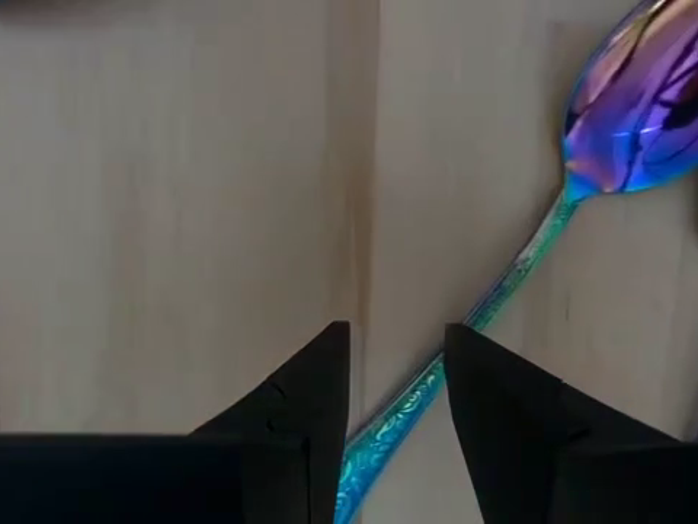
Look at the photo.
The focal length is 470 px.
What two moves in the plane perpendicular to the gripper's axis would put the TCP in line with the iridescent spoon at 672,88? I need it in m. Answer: Right 0.061 m, up 0.057 m
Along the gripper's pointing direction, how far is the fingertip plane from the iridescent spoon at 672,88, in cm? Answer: 1.8 cm
